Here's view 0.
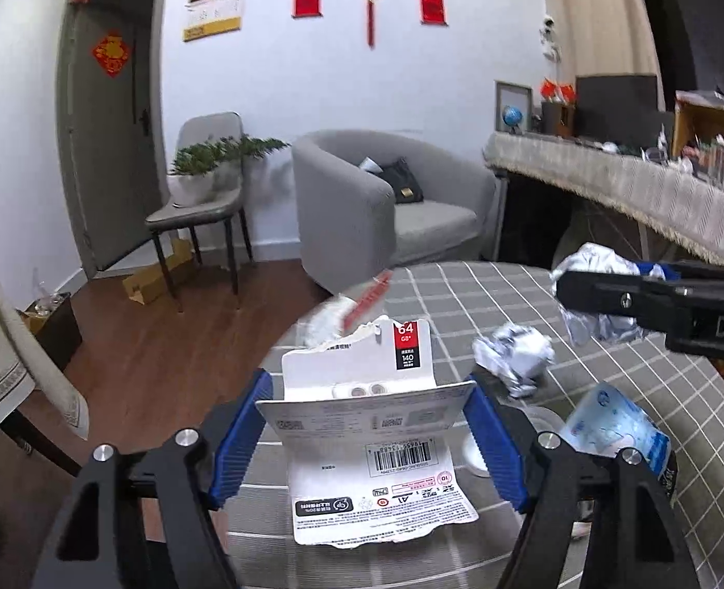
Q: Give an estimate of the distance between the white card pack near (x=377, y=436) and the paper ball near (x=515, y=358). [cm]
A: Around 13.3 cm, point to point.
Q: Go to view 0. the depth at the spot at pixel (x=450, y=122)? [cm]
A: Roughly 144.5 cm from the viewpoint.
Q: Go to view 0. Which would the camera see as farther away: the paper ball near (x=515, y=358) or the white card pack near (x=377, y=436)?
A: I think the paper ball.
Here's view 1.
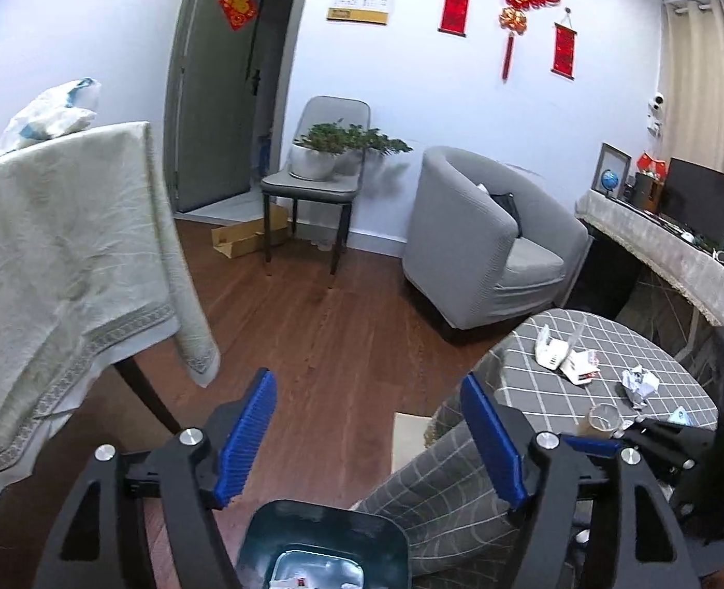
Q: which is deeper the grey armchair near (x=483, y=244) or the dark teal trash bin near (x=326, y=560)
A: The grey armchair, by depth.
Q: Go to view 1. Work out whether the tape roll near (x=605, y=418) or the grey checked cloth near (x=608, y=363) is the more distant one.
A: Looks like the grey checked cloth.
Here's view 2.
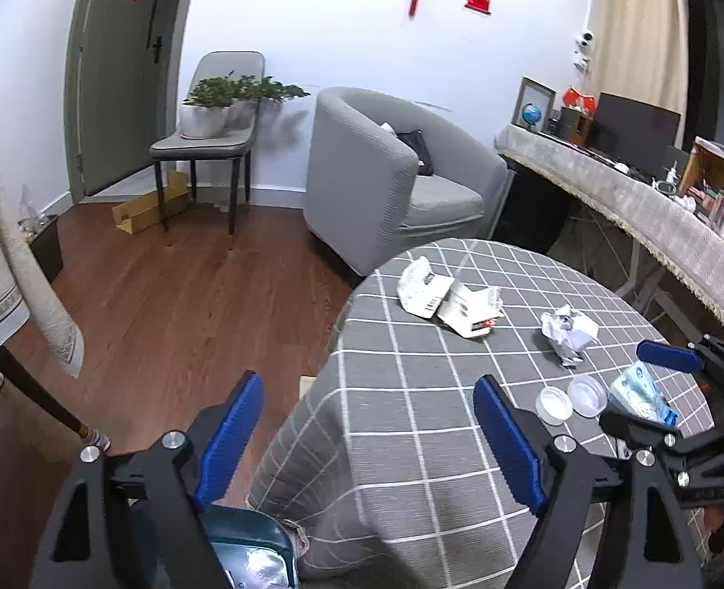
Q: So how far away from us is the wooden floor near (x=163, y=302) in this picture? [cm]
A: Approximately 93.4 cm.
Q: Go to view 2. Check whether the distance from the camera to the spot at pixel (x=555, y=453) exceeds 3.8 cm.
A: Yes.
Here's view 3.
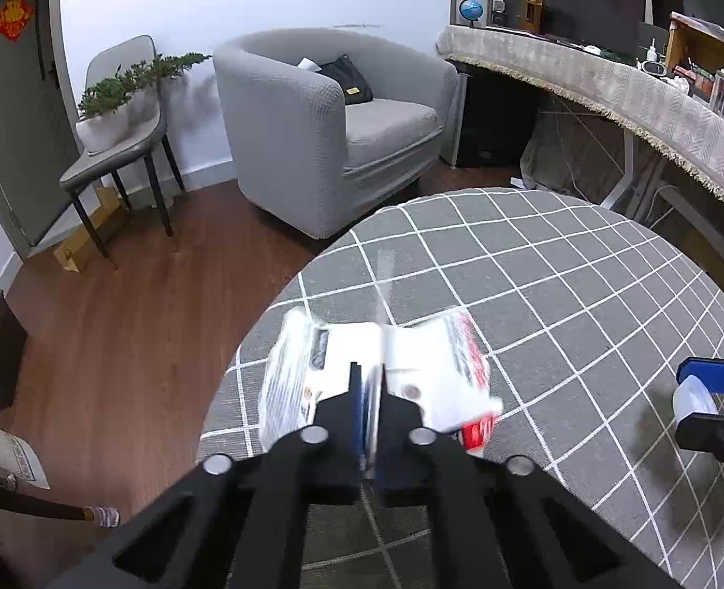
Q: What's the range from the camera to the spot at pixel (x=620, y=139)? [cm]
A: It's roughly 85.8 cm from the lens.
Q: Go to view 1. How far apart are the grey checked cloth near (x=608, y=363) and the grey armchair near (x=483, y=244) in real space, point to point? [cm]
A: About 65.6 cm apart.
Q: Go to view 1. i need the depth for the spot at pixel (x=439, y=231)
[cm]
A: About 114.7 cm from the camera.
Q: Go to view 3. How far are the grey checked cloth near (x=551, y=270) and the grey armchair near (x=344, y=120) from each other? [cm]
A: About 62.5 cm apart.
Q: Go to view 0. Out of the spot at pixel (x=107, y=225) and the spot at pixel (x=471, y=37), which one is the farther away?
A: The more distant is the spot at pixel (x=107, y=225).
